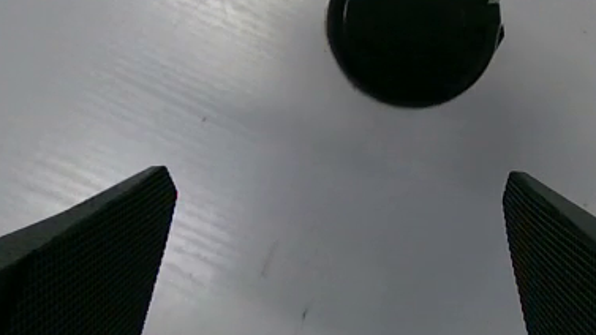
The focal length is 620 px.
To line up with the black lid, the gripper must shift right.
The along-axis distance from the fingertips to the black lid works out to 2.4 cm.
